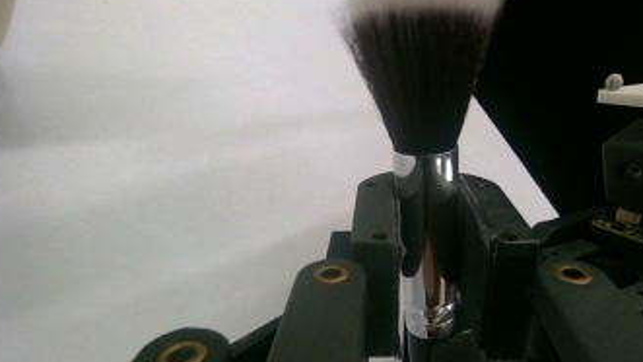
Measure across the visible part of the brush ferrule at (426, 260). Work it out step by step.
Actual span ≈ 4.2 cm
Edges: (426, 154), (426, 337)
Apparent span = 337 - 154 = 183 px
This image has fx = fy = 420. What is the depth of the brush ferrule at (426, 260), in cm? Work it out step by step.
Distance from the camera = focal length * actual span / apparent span = 420 * 4.2 / 183 = 9.6 cm
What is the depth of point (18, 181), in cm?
13.7
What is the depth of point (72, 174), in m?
0.150
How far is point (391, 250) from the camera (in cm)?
7.8
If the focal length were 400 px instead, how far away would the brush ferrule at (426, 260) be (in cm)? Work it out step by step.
Distance from the camera = focal length * actual span / apparent span = 400 * 4.2 / 183 = 9.2 cm
